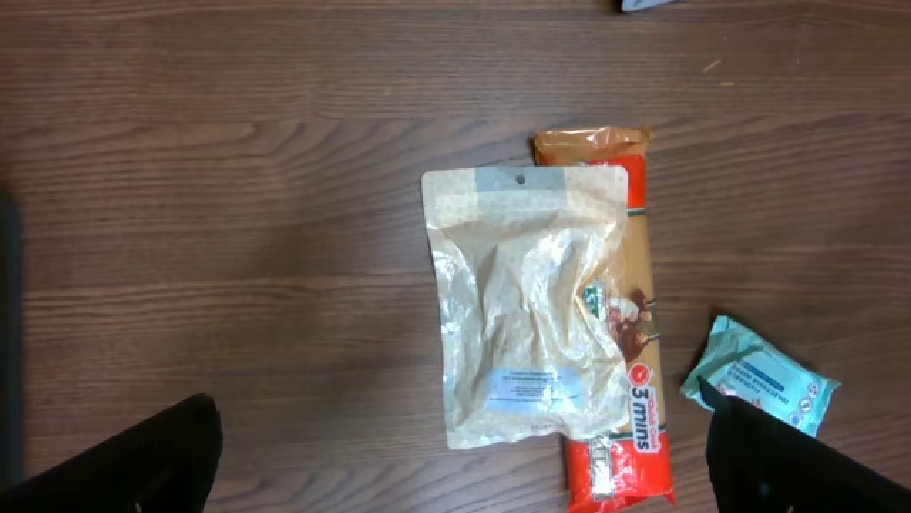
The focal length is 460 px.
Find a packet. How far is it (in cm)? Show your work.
Location: (745, 368)
Edges: (703, 356), (823, 415)
Size in the image = sqrt((823 - 703)^2 + (415 - 356)^2) = 134 px
Real size: about 12.1 cm
Distance = focal length * real size / size in the image = 460 * 12.1 / 134 = 41.5 cm
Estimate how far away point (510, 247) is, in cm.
35.4
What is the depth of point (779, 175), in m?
0.420
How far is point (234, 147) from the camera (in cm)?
36.1
